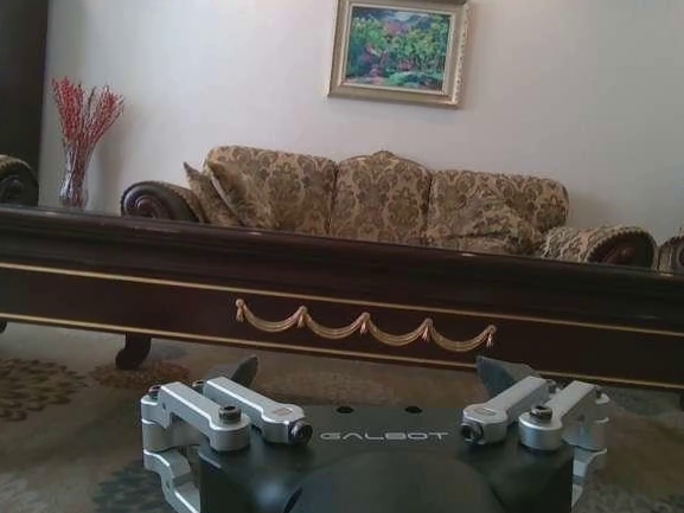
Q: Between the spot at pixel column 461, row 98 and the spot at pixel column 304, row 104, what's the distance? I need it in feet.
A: 3.1 feet
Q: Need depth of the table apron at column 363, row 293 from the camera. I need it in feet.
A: 2.6 feet
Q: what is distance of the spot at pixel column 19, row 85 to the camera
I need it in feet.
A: 8.7 feet
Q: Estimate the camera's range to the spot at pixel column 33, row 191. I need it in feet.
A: 5.5 feet
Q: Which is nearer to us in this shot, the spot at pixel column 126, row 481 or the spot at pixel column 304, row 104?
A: the spot at pixel column 126, row 481
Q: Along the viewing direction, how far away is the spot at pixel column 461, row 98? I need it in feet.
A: 9.0 feet
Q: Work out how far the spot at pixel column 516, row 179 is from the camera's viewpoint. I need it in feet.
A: 8.1 feet
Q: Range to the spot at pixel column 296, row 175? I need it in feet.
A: 8.2 feet
